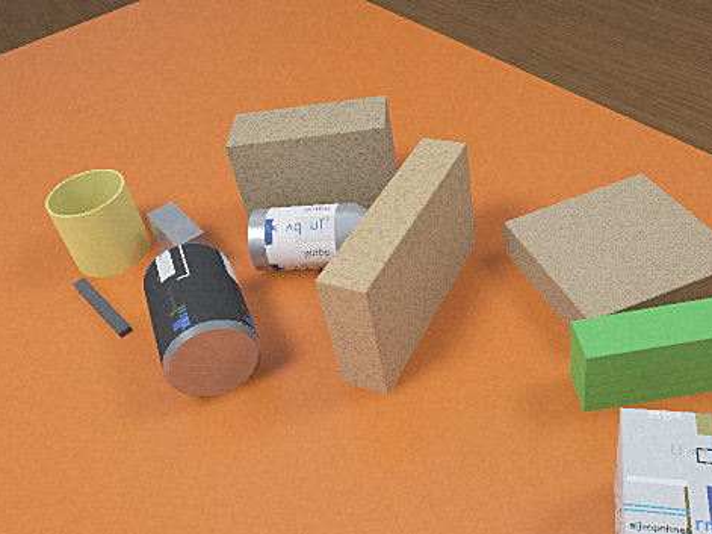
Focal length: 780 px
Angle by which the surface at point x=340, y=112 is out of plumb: 90 deg
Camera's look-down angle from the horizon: 40 deg
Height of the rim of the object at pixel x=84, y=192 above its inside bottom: 6.6 cm
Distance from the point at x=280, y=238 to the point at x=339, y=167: 8.7 cm
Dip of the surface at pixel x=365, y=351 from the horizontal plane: 90 deg
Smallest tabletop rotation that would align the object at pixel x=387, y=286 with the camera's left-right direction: 62 deg
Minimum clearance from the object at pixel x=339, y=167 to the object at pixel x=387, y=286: 4.5 cm
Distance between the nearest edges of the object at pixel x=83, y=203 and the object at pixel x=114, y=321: 0.8 cm
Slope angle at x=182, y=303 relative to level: 11 deg
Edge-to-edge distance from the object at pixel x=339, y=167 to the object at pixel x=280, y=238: 1.8 cm
